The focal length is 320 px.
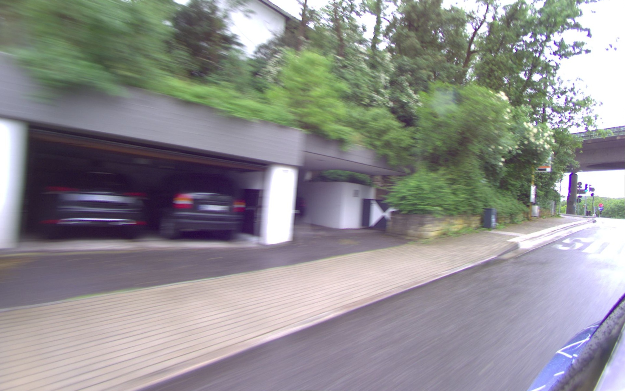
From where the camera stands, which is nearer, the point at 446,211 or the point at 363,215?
the point at 446,211

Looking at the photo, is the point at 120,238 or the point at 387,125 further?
the point at 387,125

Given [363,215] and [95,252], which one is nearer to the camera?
[95,252]

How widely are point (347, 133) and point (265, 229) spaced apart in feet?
12.7

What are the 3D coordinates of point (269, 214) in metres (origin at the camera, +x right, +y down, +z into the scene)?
(-0.94, 0.52, 7.79)

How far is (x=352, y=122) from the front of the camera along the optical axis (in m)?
10.8

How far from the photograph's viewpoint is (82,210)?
6115 millimetres

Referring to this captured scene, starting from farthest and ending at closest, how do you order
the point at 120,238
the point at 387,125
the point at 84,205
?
the point at 387,125
the point at 120,238
the point at 84,205

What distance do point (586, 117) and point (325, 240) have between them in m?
20.4

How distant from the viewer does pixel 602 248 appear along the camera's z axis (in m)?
9.48

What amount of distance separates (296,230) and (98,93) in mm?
6098

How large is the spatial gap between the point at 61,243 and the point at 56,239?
528 millimetres

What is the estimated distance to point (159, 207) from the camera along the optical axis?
27.7ft

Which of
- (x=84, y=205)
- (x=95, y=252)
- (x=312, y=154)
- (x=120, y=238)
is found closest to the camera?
(x=95, y=252)

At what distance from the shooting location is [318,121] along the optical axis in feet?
28.4

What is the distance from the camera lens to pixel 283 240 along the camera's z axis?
25.7ft

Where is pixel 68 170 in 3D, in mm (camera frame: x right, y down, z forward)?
(-6141, -528, 8276)

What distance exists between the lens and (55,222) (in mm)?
6037

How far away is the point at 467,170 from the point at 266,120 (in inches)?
298

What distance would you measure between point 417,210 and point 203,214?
6.25 metres

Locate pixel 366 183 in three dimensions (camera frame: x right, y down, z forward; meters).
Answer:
(2.41, -0.34, 13.50)

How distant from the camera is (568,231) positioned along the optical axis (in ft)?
46.1

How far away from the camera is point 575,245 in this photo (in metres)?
9.94
